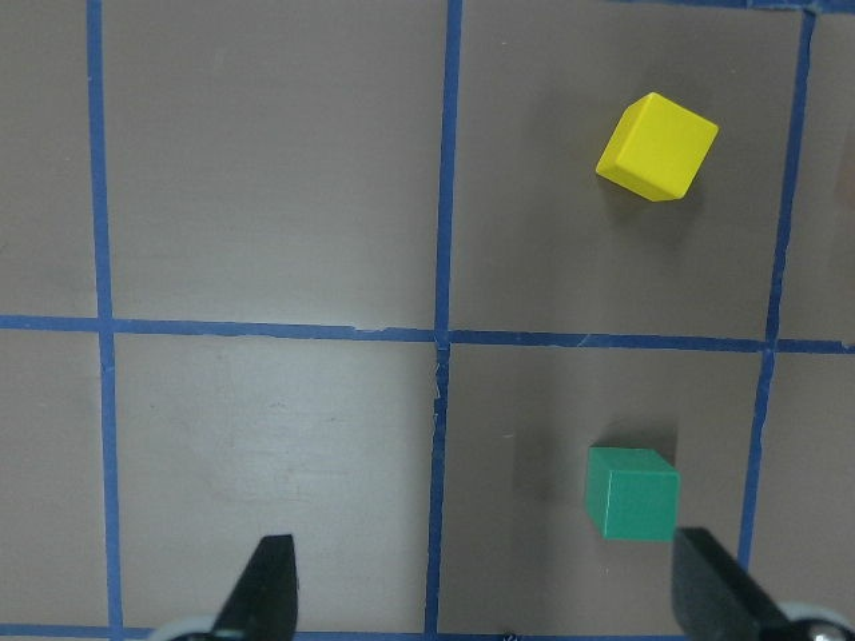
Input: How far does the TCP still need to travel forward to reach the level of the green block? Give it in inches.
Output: About 9.9 in.
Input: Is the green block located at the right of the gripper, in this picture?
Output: Yes.
